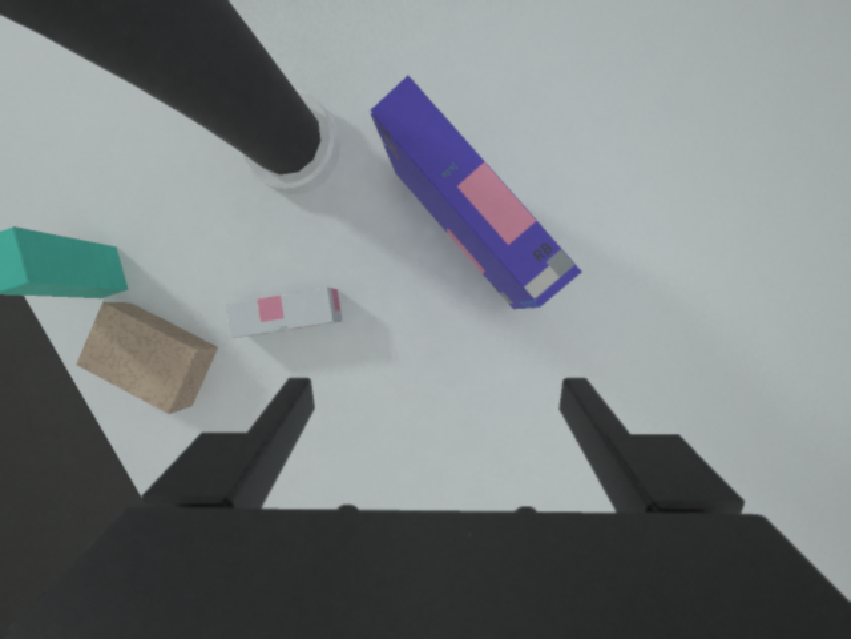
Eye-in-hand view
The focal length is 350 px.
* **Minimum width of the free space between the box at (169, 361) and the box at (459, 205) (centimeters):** 23.9 centimeters
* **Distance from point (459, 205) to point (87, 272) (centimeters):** 34.0 centimeters
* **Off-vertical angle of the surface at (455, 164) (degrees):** 90 deg
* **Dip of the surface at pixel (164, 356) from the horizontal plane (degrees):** 0 deg
